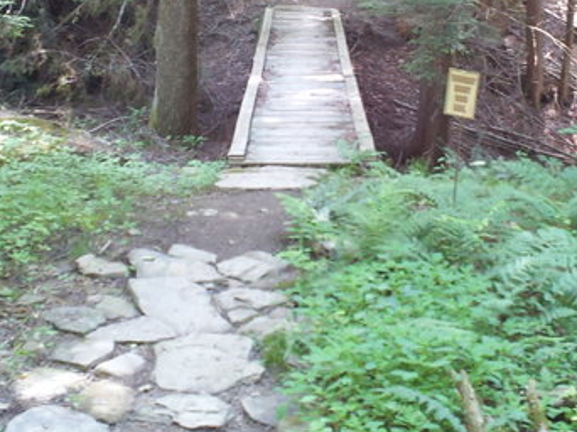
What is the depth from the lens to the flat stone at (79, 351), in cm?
450.0
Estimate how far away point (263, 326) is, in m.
4.922
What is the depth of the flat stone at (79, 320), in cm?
484.8
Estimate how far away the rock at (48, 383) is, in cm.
411.3
